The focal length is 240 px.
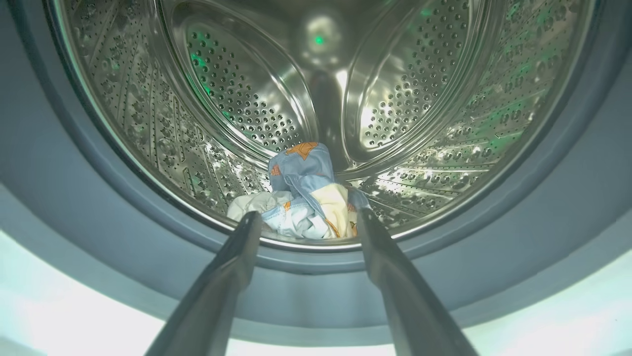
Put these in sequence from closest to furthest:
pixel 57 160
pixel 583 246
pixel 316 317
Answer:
pixel 583 246 < pixel 57 160 < pixel 316 317

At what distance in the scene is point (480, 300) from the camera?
140 mm

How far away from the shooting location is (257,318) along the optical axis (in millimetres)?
169

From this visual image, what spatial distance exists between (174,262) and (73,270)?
58mm

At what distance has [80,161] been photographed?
0.151 metres

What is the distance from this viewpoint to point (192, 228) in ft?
0.639

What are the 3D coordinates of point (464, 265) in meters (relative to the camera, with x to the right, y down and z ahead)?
(0.096, 0.061, 0.156)

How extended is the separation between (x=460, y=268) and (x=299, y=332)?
4.54 inches

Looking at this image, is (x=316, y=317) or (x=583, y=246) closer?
(x=583, y=246)

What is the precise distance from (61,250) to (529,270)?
245 mm

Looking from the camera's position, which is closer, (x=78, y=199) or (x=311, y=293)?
(x=78, y=199)

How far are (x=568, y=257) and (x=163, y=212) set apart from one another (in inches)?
9.93

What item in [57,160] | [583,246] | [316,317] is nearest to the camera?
[583,246]

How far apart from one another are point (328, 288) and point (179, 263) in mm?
112

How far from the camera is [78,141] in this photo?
0.503ft

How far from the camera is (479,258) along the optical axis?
15.1cm

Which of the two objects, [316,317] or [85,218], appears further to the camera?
[316,317]

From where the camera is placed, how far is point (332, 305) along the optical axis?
18.2cm

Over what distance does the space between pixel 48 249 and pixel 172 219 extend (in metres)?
0.080

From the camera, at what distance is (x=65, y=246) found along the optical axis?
123mm

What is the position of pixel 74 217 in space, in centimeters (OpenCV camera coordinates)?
(-13.7, 2.6, 13.3)

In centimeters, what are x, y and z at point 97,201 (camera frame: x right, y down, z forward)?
(-14.0, 1.9, 15.2)

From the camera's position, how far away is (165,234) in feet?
0.606
